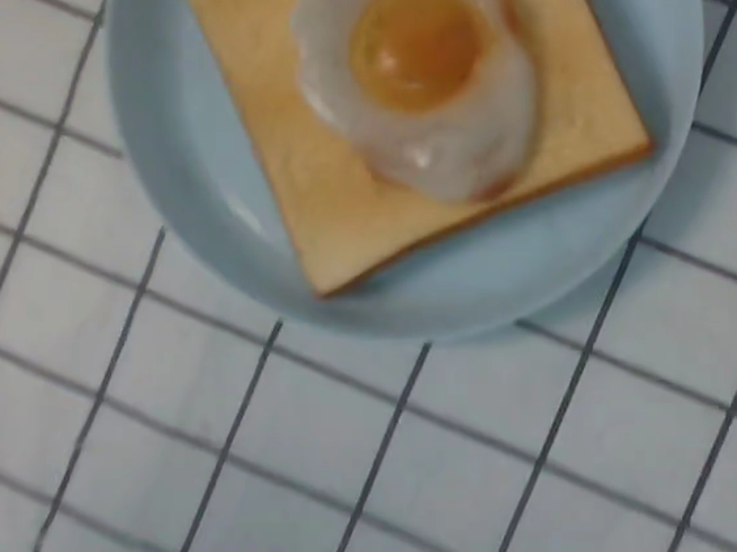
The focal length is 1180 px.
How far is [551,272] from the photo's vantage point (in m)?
0.361

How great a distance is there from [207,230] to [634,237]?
0.136m

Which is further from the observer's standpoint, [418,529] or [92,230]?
[92,230]

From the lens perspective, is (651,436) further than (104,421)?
No

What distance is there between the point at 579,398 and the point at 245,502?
11.6 cm

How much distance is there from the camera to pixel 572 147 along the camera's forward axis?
0.345 metres

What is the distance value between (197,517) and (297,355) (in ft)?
0.210

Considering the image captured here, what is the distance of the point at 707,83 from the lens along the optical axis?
356 mm

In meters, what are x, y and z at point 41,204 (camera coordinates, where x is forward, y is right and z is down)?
(0.417, -0.110, -0.024)

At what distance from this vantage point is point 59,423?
415 millimetres

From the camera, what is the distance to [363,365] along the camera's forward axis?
386mm

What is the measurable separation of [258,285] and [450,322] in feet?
0.207

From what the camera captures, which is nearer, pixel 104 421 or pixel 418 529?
pixel 418 529

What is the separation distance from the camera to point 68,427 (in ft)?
1.360

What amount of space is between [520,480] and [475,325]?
53 millimetres

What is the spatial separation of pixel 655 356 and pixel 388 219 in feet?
0.304

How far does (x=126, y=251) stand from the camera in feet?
1.341

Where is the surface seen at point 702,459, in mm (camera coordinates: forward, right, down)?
(356, 102, 57)

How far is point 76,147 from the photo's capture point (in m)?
0.414

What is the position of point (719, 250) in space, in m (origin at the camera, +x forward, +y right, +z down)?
(0.355, 0.107, -0.008)

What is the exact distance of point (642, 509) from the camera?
36.1cm
